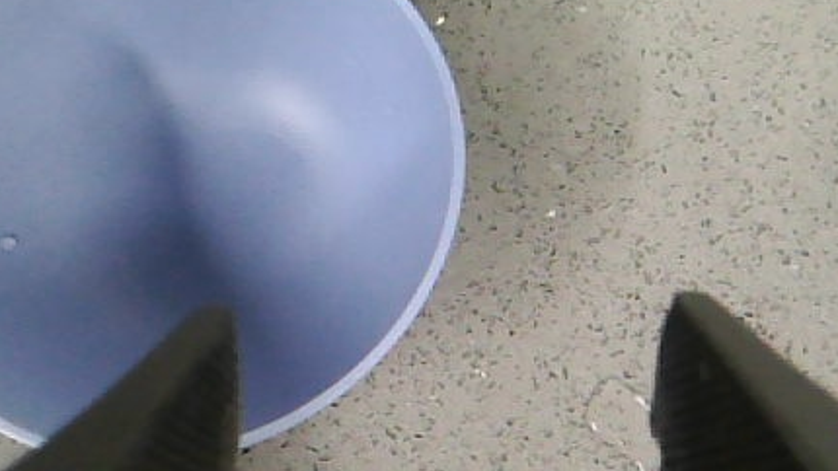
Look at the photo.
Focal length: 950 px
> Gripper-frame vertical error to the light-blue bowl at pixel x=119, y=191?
down: 0.061 m
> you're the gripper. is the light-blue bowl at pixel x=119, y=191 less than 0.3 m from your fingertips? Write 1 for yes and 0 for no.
1
